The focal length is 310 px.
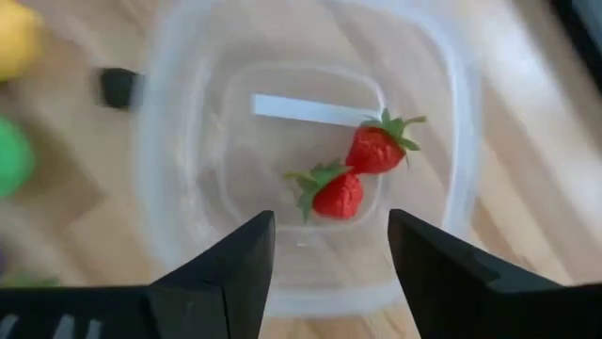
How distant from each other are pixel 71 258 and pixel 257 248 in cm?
16.5

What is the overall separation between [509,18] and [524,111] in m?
0.069

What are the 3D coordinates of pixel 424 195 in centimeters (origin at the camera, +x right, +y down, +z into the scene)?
(8.3, 1.6, 21.3)

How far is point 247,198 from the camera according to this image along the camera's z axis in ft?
0.639

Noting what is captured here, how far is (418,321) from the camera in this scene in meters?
0.085

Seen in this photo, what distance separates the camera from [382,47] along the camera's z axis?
0.206 meters

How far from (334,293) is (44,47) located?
232mm

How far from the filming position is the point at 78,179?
0.180 metres

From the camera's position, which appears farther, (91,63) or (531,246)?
(531,246)

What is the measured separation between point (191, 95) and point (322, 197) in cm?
10.2

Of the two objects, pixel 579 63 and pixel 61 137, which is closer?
pixel 61 137

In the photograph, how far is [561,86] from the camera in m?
0.229

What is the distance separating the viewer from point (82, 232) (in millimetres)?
180

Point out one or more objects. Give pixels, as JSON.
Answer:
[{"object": "clear tupperware", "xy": [189, 141]}]

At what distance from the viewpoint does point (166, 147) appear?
187mm

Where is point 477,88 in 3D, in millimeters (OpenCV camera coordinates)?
(123, -60, 218)

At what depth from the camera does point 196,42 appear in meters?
0.188
